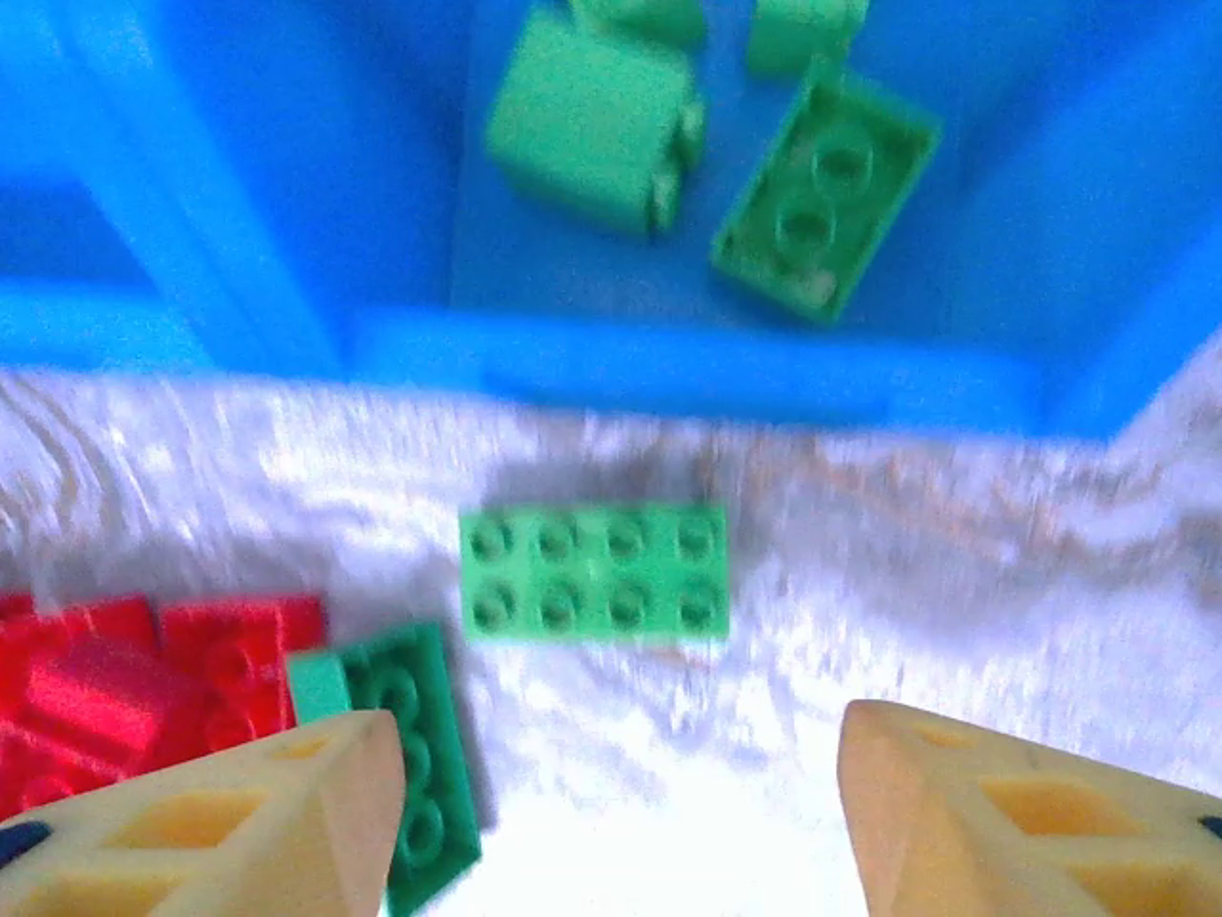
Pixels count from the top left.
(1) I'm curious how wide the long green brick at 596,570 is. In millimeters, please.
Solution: I'd say 32 mm.
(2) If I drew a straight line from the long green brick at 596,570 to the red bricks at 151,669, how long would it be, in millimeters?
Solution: I'd say 105 mm.
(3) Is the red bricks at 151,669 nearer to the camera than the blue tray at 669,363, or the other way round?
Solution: The blue tray is nearer the lens.
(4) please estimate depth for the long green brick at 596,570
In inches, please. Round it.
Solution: Its depth is about 7 in.
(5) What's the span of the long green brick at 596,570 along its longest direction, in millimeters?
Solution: around 63 mm
